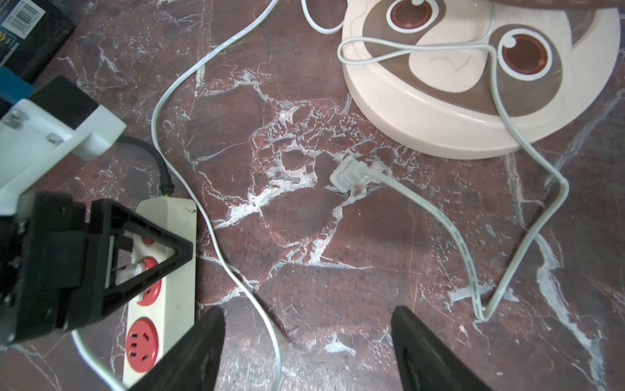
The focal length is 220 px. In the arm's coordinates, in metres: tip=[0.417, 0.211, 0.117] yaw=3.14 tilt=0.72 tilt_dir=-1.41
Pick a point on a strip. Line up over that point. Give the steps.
Strip: at (176, 270)
Spot straight below the gripper: (326, 285)
Error right in the image ≈ -0.124 m
Error up in the image ≈ 0.011 m
Image right, in the arm's axes = (cos(yaw), sin(yaw)) = (cos(3.14), sin(3.14)) = (-1.000, 0.002)
Image up, in the arm's axes = (-sin(yaw), cos(yaw)) = (-0.002, -1.000)
Move = error right × image right + error up × image up = -0.124 × (-1.000, 0.002) + 0.011 × (-0.002, -1.000) = (0.124, -0.011) m
Target = tip + move = (0.417, 0.211) + (0.124, -0.011) = (0.541, 0.200) m
Length of the move = √(0.124² + (-0.011)²) = 0.124 m
Lined up already (within 0.02 m)? 0.124 ≥ 0.02, so no
